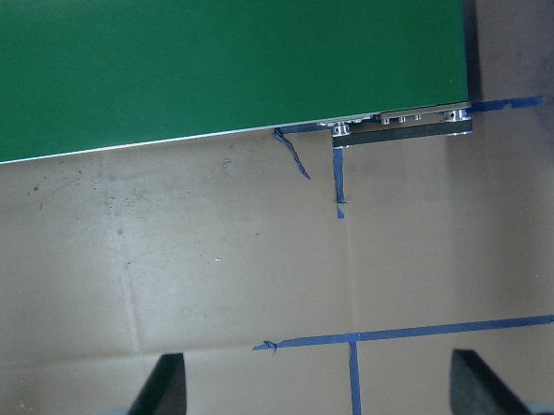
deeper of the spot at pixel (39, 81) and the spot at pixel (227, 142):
the spot at pixel (227, 142)
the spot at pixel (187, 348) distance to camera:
0.505 m
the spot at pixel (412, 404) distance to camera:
0.504 m
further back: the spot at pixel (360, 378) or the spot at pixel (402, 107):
the spot at pixel (360, 378)
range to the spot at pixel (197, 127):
0.389 m
